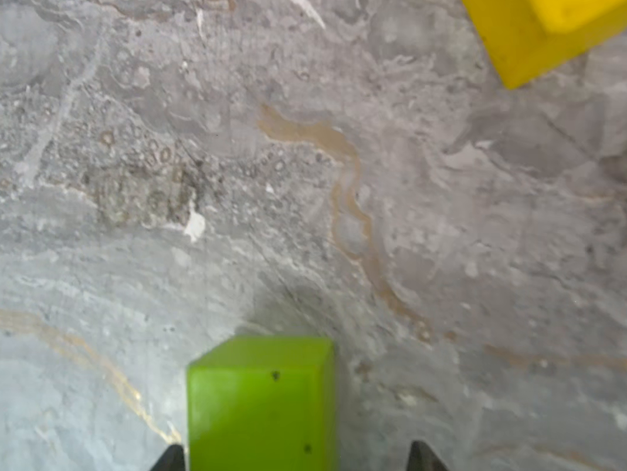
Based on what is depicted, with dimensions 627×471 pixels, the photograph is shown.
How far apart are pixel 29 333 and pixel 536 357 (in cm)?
15.2

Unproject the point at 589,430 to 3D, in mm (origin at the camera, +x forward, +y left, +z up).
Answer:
(98, -67, -44)

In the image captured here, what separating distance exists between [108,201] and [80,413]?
0.063 m

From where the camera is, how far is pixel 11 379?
0.127m

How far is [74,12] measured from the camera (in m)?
0.125

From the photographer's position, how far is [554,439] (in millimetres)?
99

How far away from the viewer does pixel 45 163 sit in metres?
0.126

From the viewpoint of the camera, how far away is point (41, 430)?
0.124 m

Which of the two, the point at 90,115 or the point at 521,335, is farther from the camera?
the point at 90,115

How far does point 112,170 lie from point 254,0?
0.064m

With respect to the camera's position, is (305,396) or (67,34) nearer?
(305,396)

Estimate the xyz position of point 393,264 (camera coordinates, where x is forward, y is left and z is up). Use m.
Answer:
(0.106, -0.021, -0.007)

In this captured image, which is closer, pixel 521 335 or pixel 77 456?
pixel 521 335

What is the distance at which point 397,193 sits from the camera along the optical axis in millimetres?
107

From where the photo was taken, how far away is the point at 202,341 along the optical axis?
115 millimetres

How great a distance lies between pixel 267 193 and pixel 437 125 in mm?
49

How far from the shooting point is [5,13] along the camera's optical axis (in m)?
0.130

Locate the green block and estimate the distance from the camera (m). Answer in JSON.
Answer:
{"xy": [260, 401], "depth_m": 0.080}
